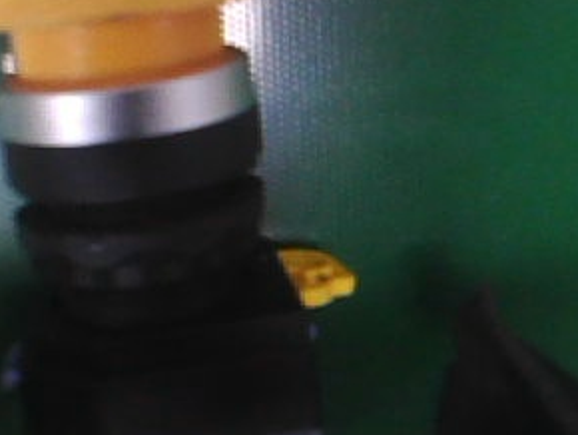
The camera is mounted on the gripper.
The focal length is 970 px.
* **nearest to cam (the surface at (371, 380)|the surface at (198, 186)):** the surface at (198, 186)
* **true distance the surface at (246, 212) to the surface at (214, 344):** 0.014 meters
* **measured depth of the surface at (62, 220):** 0.101 meters
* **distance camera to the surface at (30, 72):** 0.104 meters
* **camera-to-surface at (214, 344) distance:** 0.102 meters
